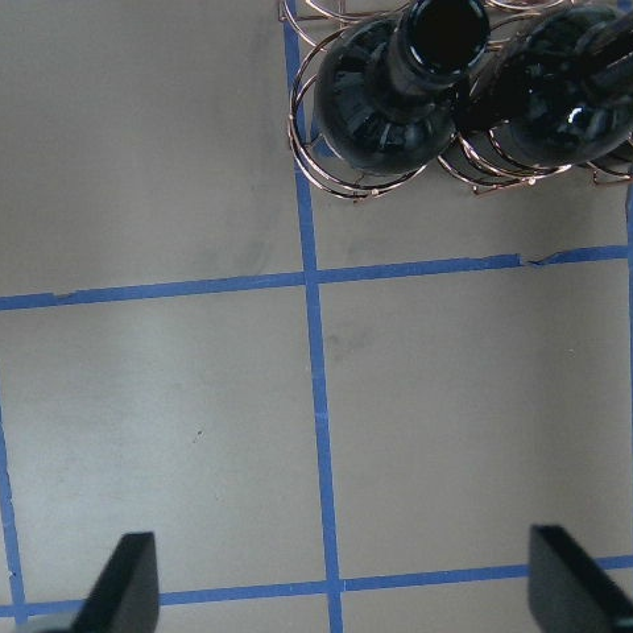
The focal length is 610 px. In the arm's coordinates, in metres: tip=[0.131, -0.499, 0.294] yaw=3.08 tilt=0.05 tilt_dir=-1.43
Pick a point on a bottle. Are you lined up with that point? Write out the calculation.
Bottle: pixel (385, 92)
Spot straight below the gripper: (315, 377)
Gap right in the picture ≈ 0.024 m
Gap up in the picture ≈ 0.142 m
Picture right, in the arm's axes = (cos(yaw), sin(yaw)) = (cos(3.08), sin(3.08)) = (-0.998, 0.062)
Picture up, in the arm's axes = (-sin(yaw), cos(yaw)) = (-0.062, -0.998)
Move = gap right × picture right + gap up × picture up = 0.024 × (-0.998, 0.062) + 0.142 × (-0.062, -0.998) = (-0.033, -0.140) m
Target = tip + move = (0.131, -0.499) + (-0.033, -0.140) = (0.098, -0.639) m
Distance to move = √((-0.033)² + (-0.140)²) = 0.144 m
Lined up (within 0.02 m)? 0.144 ≥ 0.02, so no
